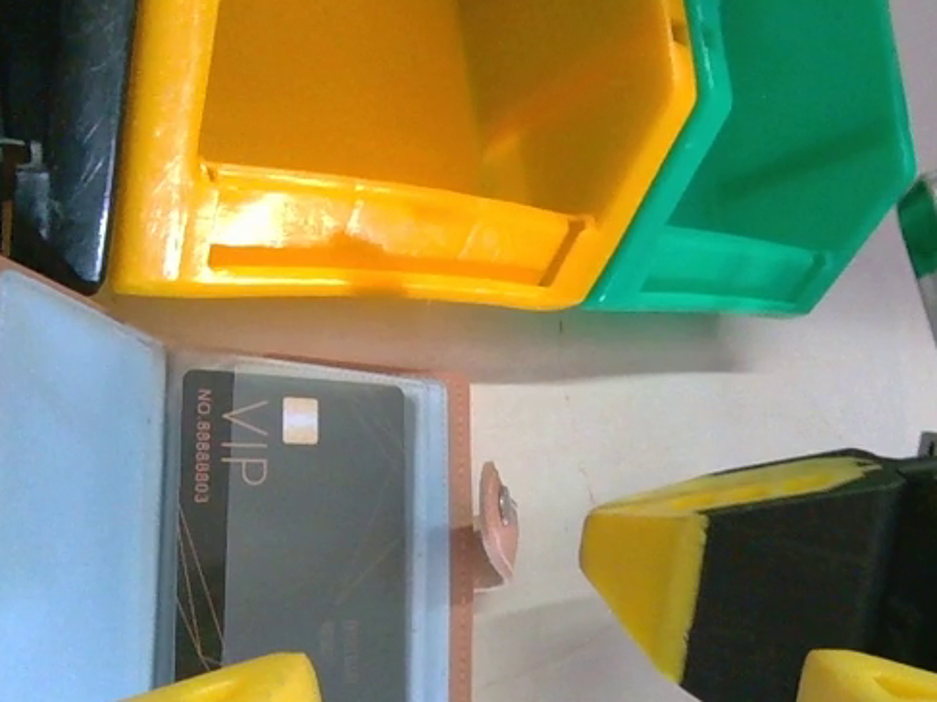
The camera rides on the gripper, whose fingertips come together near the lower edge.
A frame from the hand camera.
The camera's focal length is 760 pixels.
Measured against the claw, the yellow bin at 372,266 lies left.
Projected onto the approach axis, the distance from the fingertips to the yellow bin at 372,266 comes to 9.8 centimeters.
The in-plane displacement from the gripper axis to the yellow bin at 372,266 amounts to 4.1 centimeters to the left and 2.7 centimeters up.
